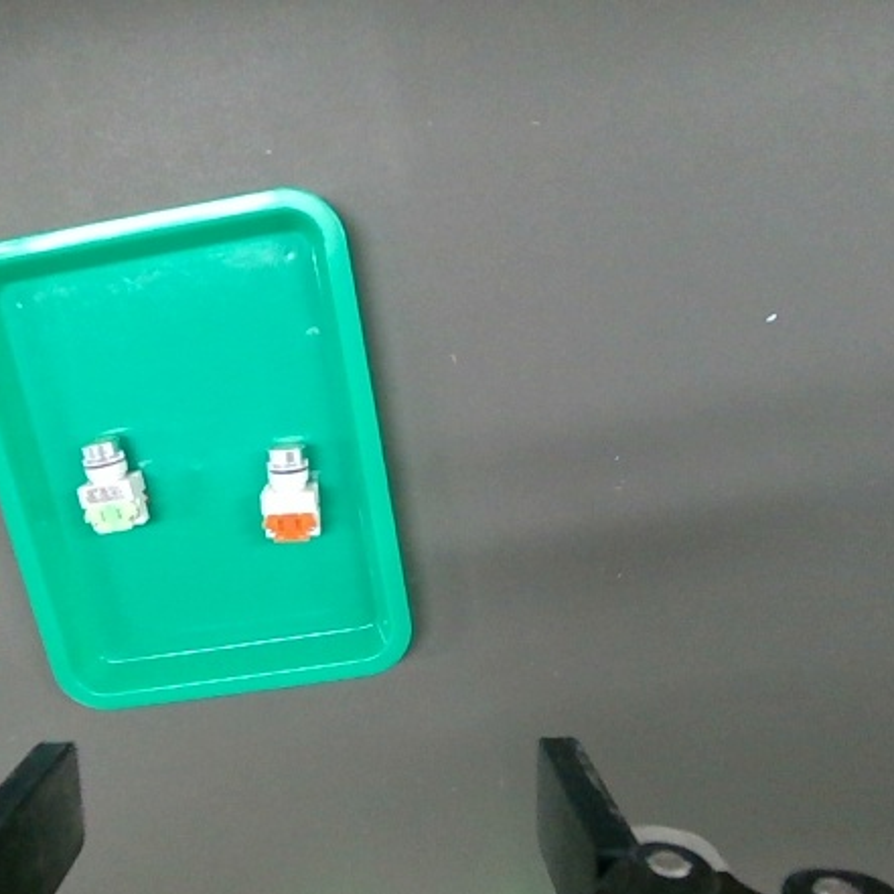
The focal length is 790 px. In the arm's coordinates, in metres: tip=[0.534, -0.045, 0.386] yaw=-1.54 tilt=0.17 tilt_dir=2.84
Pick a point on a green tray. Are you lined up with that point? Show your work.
Green tray: pixel (195, 333)
Spot straight below the gripper: (374, 455)
Gap right in the picture: about -0.120 m
Gap up in the picture: about 0.080 m
Picture right, in the arm's axes = (cos(yaw), sin(yaw)) = (cos(-1.54), sin(-1.54)) = (0.031, -1.000)
Picture up, in the arm's axes = (-sin(yaw), cos(yaw)) = (1.000, 0.031)
Move = gap right * picture right + gap up * picture up = -0.120 * (0.031, -1.000) + 0.080 * (1.000, 0.031) = (0.076, 0.122) m
Target = tip + move = (0.534, -0.045) + (0.076, 0.122) = (0.610, 0.077) m
Distance to move = sqrt(0.076^2 + 0.122^2) = 0.144 m
Lined up (within 0.02 m)? 0.144 >= 0.02, so no
